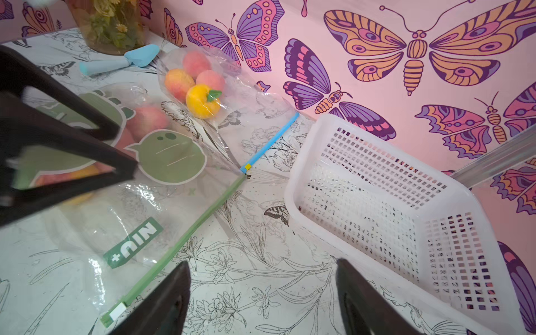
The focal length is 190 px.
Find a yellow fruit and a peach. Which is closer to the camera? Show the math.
Yellow fruit: at (203, 105), depth ≈ 40.9 cm
Peach: at (196, 63), depth ≈ 46.4 cm
Depths: 40.9 < 46.4
Closer: yellow fruit
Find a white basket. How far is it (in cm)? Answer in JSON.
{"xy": [365, 197], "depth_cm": 44.1}
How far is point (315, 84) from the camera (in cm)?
53.5
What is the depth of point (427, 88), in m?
0.43
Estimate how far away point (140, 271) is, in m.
0.27
